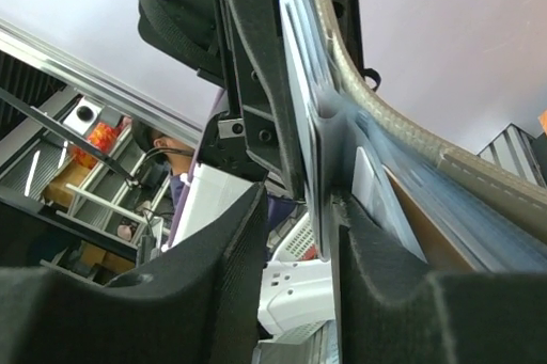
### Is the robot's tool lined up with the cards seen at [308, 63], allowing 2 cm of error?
No.

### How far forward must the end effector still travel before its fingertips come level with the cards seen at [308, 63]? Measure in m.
0.019

